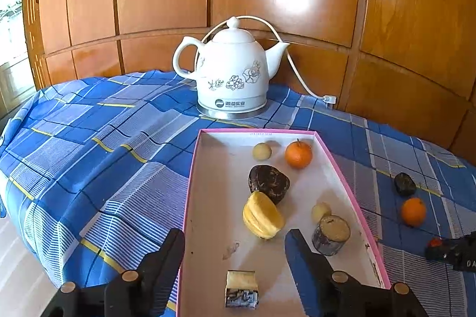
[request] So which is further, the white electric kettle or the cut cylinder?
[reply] Of the white electric kettle and the cut cylinder, the one sitting further away is the white electric kettle.
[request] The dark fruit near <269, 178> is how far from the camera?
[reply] In camera coordinates, the dark fruit near <269, 178> has a depth of 251 mm.
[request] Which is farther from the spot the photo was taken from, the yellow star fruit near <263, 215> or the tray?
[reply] Of the yellow star fruit near <263, 215> and the tray, the one sitting further away is the tray.
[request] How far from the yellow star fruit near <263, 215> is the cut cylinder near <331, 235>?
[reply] The distance of the cut cylinder from the yellow star fruit near <263, 215> is about 71 mm.
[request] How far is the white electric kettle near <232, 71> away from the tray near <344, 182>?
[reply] The real-world distance between the white electric kettle and the tray is approximately 264 mm.
